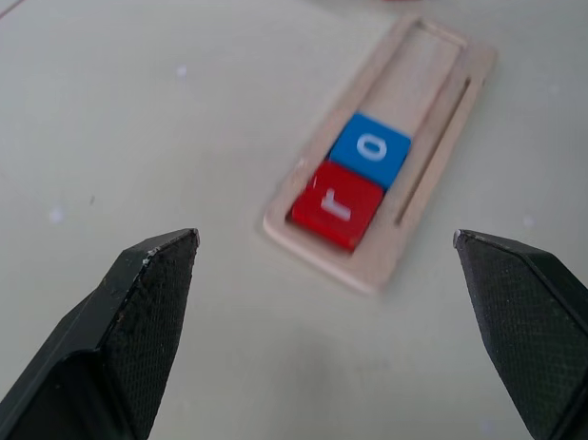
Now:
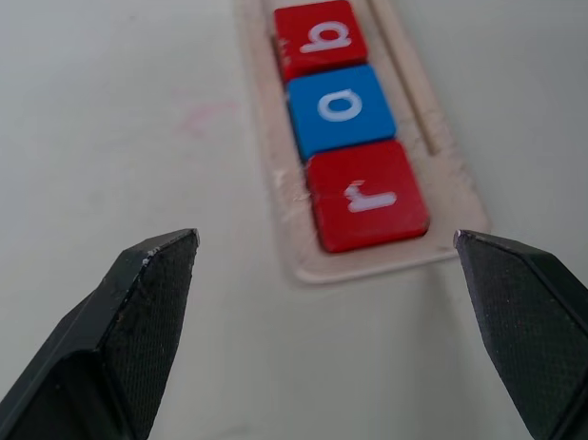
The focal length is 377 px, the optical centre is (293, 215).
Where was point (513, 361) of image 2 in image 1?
on the gripper
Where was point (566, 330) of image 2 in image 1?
on the gripper
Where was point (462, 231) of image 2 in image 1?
on the gripper
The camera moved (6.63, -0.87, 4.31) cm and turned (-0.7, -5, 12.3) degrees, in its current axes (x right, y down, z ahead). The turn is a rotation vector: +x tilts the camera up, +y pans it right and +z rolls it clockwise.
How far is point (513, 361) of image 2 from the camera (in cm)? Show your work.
In image 1: it moves with the camera, so can't triangulate
Estimated depth ~ 7.6 cm
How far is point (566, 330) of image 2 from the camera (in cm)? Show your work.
In image 1: it moves with the camera, so can't triangulate
Estimated depth ~ 6.0 cm
